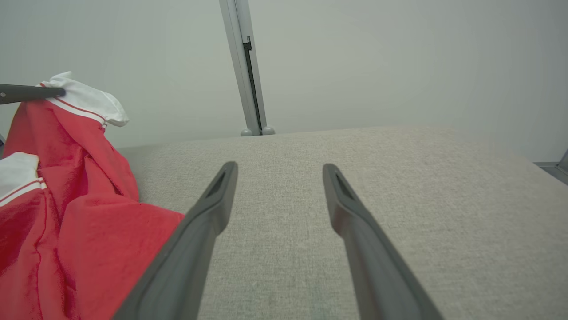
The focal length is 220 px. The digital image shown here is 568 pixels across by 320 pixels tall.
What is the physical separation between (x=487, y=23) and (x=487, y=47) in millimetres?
57

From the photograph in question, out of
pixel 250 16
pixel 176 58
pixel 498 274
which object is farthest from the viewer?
pixel 176 58

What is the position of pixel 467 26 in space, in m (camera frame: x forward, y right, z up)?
(0.480, 0.432, 0.308)

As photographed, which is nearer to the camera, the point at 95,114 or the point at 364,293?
the point at 364,293

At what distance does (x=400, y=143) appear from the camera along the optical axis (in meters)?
0.306

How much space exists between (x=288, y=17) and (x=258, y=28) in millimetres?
75

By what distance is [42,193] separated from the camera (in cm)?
21.0

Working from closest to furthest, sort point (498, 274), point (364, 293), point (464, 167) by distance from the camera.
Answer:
1. point (364, 293)
2. point (498, 274)
3. point (464, 167)

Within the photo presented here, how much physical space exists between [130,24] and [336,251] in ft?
2.260

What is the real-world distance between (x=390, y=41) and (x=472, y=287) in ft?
1.776

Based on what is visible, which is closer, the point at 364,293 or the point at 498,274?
the point at 364,293

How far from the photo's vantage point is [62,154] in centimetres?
25.3

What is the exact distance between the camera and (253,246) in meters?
0.187

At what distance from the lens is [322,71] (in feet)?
1.855

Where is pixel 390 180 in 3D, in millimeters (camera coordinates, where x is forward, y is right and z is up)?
(240, 120, -25)

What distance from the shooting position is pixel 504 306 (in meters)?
0.131

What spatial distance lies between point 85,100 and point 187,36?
326mm

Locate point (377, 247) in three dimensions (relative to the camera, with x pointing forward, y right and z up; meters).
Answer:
(0.065, 0.029, -0.027)

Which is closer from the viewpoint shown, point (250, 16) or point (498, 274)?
point (498, 274)

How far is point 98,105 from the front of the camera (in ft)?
1.029

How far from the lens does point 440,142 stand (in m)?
0.299

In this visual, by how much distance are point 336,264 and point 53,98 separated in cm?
39.9

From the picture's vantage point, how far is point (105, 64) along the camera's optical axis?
0.586 meters
